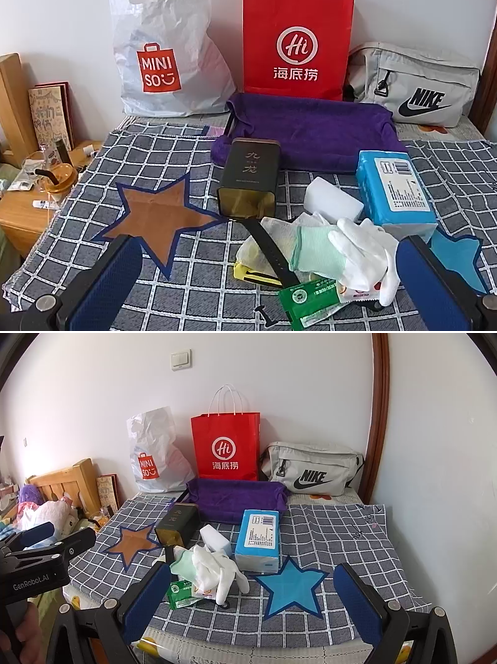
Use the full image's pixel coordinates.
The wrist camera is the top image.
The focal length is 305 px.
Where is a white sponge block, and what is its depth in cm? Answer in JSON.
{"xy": [331, 203], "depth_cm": 40.3}
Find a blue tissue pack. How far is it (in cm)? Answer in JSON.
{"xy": [396, 193], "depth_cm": 40.5}
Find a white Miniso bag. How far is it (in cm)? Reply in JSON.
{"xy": [166, 44], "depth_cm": 51.9}
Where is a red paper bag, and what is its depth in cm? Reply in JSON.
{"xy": [296, 44], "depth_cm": 60.9}
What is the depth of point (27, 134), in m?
0.746
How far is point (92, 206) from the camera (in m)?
0.416
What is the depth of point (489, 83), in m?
0.734
